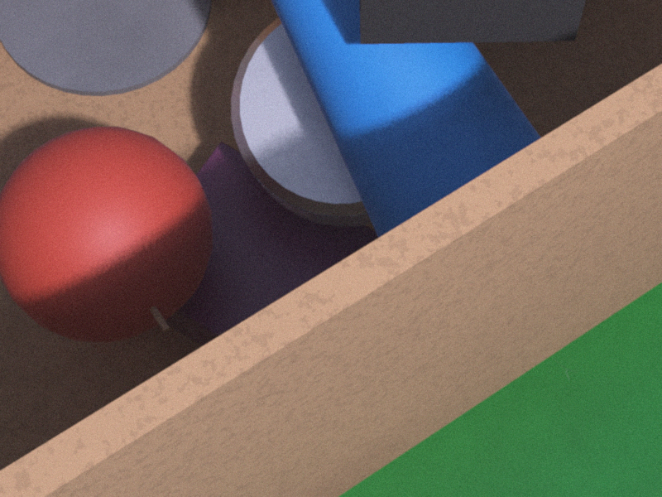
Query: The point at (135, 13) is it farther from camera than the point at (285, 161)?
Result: Yes
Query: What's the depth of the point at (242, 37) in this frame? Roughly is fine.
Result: 57 cm
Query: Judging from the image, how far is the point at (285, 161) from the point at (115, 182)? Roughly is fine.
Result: 7 cm
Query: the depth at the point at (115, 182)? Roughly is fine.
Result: 42 cm
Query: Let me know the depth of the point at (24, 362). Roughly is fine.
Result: 51 cm
